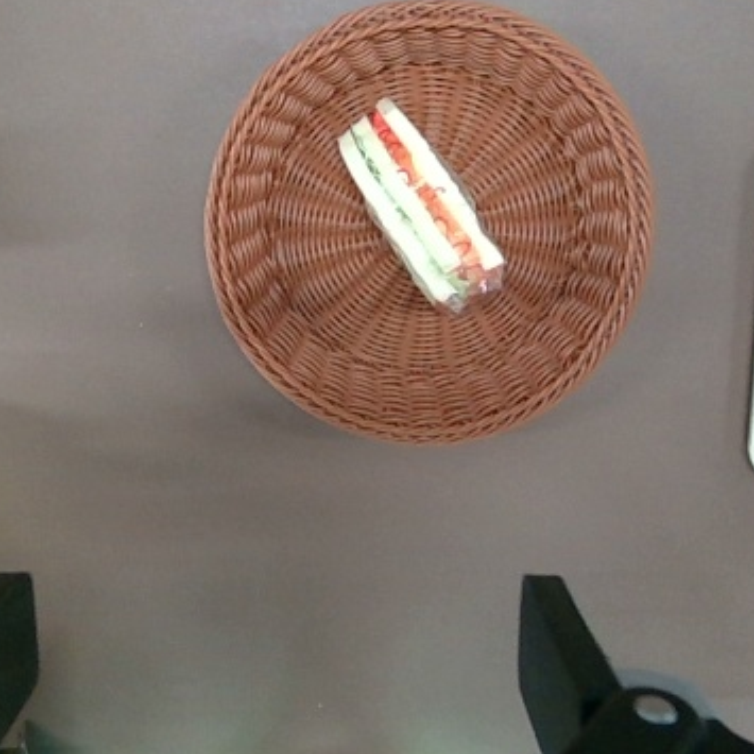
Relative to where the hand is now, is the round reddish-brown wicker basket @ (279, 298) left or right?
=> left
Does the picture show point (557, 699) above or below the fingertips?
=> below
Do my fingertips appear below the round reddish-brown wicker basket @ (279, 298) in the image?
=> yes
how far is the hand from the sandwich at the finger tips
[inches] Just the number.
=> 14
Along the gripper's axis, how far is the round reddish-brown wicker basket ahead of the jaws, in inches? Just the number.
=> 17
